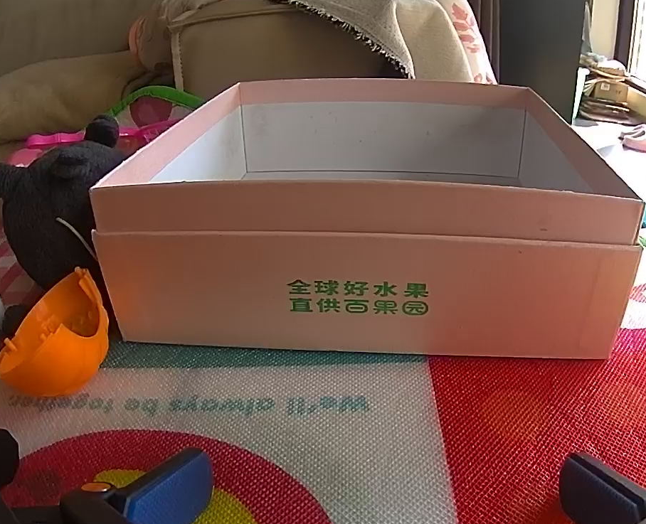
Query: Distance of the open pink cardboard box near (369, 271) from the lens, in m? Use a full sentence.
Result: From where the picture was taken, the open pink cardboard box near (369, 271) is about 0.179 m away.
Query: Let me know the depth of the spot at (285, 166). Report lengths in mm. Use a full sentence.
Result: The z-distance from the camera to the spot at (285, 166) is 371 mm.
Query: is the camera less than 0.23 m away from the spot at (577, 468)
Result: Yes
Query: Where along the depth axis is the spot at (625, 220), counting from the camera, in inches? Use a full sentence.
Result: From the viewpoint of this photo, the spot at (625, 220) is 6.3 in away.
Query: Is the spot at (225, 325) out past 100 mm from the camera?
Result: Yes
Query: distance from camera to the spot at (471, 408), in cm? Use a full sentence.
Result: Along the camera's viewing axis, the spot at (471, 408) is 16.9 cm out.
